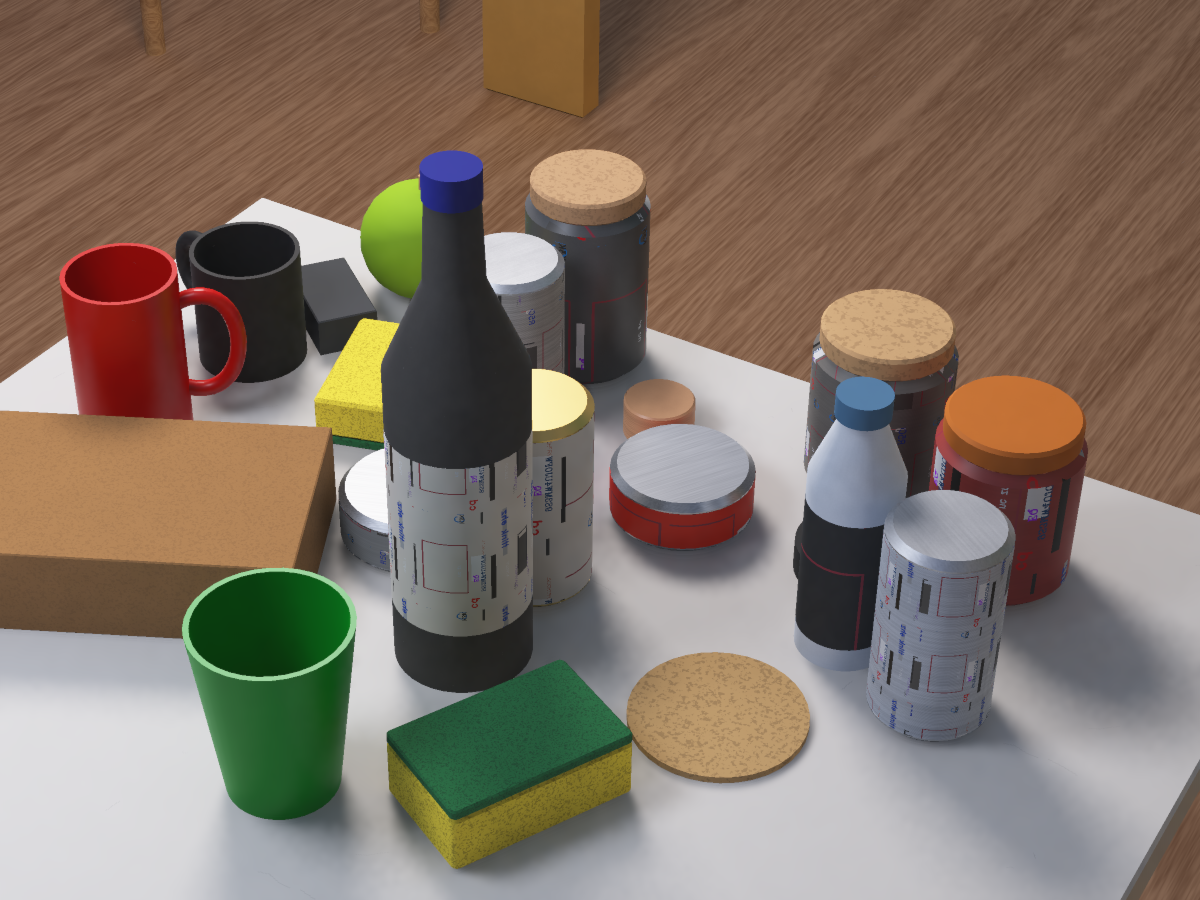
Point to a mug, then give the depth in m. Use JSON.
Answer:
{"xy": [138, 334], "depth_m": 1.389}

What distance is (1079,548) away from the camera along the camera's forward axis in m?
1.384

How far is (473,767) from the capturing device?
3.850 feet

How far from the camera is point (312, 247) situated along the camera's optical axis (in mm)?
1638

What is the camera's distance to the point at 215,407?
1.485 m

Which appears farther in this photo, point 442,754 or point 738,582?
point 738,582

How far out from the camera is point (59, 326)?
107.20 inches

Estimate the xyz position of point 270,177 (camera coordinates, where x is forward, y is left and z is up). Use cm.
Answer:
(300.0, 41.5, 34.3)

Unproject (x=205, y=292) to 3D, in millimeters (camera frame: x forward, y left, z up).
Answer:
(1413, 234, 93)

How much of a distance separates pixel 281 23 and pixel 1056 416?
223.2 cm

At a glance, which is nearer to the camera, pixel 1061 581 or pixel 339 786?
pixel 339 786

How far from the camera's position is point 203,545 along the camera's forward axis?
128.9cm

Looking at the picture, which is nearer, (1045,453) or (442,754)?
(442,754)

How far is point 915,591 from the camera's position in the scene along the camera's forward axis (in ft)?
3.915

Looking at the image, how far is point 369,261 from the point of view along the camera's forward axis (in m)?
1.560

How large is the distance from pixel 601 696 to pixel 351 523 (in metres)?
0.183

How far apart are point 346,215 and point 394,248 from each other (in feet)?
4.622

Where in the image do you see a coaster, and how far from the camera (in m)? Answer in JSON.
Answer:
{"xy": [718, 717], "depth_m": 1.259}

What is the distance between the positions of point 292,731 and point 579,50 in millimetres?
2031
